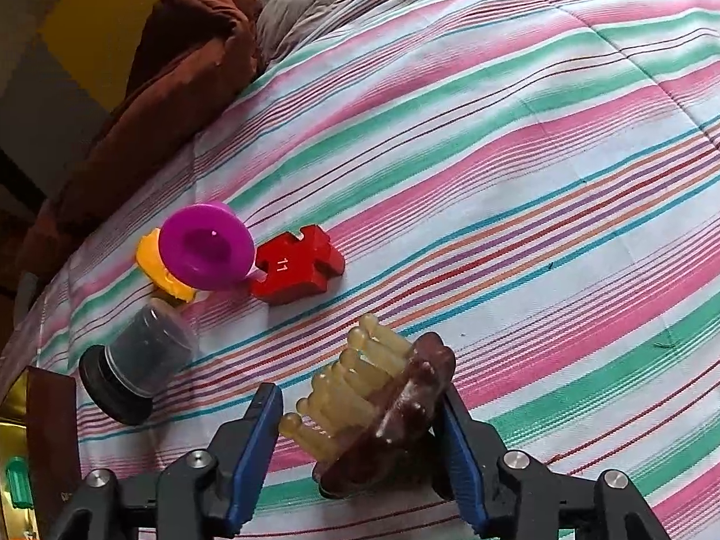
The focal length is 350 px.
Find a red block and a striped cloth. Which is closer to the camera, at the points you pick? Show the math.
Red block: at (298, 270), depth ≈ 16.9 cm
Striped cloth: at (538, 158), depth ≈ 14.8 cm
Comparison: 14.8 < 16.9
Closer: striped cloth
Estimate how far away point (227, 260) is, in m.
0.192
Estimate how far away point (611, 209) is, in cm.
12.6
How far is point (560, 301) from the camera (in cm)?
12.6
